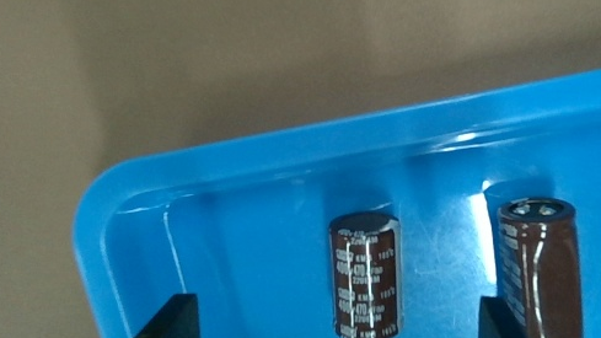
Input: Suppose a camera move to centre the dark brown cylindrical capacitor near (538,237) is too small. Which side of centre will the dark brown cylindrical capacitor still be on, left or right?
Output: Right
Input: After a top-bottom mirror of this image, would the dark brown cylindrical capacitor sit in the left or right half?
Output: Right
